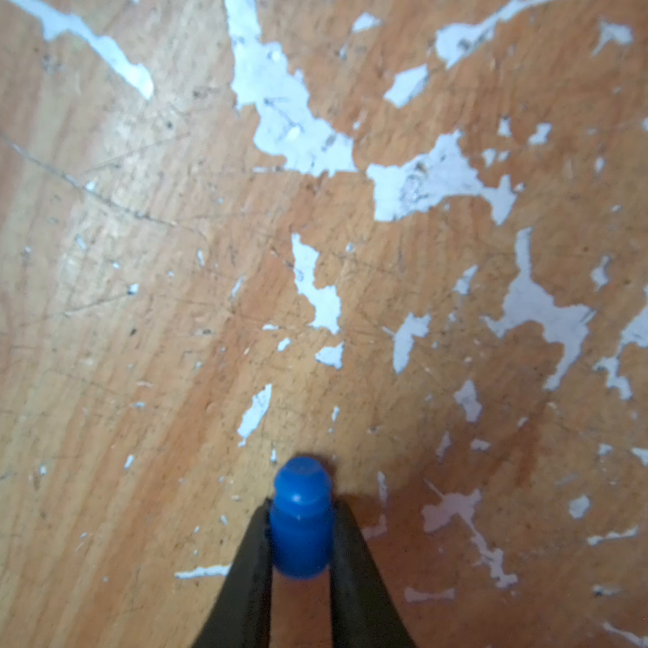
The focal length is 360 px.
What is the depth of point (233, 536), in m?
0.099
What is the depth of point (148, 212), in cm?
7.9
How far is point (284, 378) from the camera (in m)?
0.088
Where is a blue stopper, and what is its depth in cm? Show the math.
Position in the image: (300, 511)
Endpoints: (269, 517), (332, 517)
Size in pixels = 332 - 269 = 63 px
Real size ≈ 1.5 cm
Distance from the camera = focal length × real size / size in pixels = 360 × 1.5 / 63 = 8.6 cm
